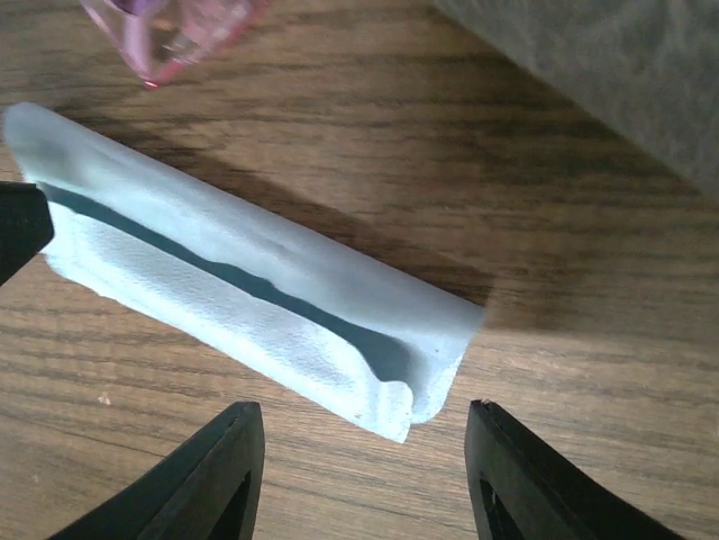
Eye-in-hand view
| the grey case at (607, 68) distance from viewpoint (centimetres) | 4.8 |
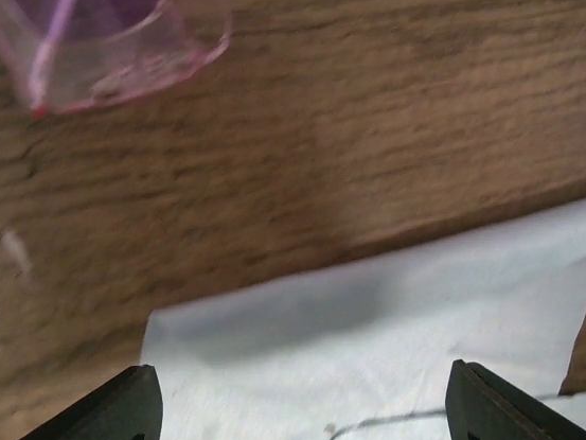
| the spot at (549, 70) distance from viewpoint (centimetres) | 12.3 |
